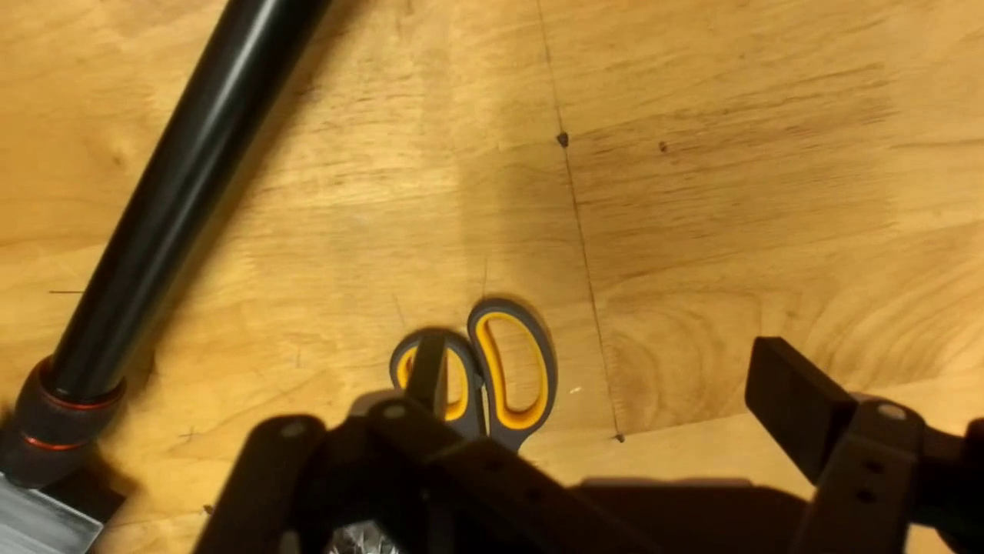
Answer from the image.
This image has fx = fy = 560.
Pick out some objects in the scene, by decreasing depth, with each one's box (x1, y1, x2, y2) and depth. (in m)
- scissors with orange handles: [390, 298, 558, 451]; 0.280 m
- black metal pole: [0, 0, 330, 486]; 0.189 m

